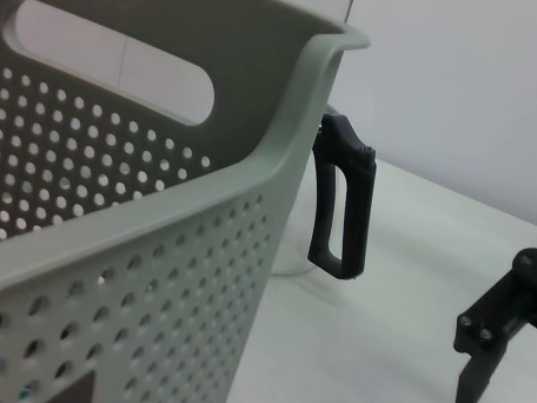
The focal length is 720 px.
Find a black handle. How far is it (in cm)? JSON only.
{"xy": [338, 149], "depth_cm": 46.0}
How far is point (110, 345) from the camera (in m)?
0.173
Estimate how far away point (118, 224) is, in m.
0.146
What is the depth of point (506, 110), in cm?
82.2
